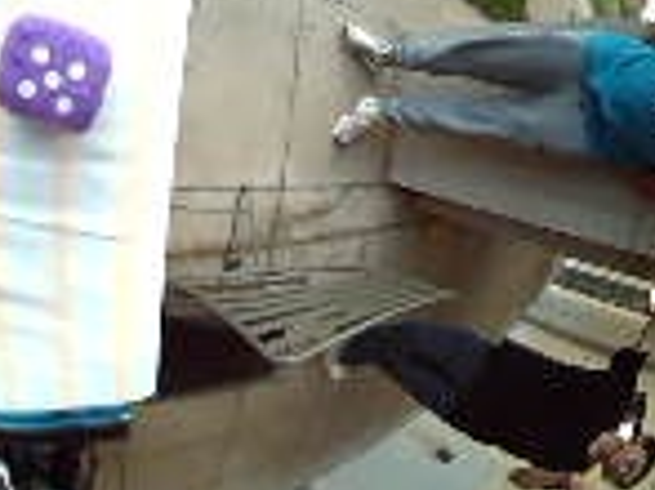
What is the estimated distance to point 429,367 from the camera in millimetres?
1438

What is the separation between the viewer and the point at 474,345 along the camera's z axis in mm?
1369

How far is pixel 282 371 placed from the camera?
177.5 cm

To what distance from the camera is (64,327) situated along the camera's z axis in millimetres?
284

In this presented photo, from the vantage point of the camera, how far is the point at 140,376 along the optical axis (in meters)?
0.369

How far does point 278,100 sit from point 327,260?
807 mm

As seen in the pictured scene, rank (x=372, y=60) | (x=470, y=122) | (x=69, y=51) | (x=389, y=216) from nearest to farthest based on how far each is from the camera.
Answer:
(x=69, y=51), (x=470, y=122), (x=372, y=60), (x=389, y=216)

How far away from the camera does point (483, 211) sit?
5.735 feet

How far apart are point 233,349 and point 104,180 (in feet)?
2.228

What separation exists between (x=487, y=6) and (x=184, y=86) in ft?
7.837

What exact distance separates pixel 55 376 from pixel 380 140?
1.601 m

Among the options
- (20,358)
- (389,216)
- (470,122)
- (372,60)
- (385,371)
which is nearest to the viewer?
(20,358)

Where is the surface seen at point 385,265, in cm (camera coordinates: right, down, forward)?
(32.9, 12.1, 206.4)

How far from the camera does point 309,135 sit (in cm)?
133.4

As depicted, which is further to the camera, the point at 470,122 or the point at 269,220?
the point at 269,220

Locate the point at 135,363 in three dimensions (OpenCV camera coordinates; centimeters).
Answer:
(-20.0, 15.0, 35.7)

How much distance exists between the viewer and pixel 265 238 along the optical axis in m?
1.374

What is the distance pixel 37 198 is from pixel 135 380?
0.250 meters

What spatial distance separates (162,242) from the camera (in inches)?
12.49

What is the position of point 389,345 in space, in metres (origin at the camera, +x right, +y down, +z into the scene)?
(0.268, 0.426, 1.512)

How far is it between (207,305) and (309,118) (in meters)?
0.989

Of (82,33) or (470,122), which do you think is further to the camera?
(470,122)

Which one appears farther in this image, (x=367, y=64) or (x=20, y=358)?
(x=367, y=64)
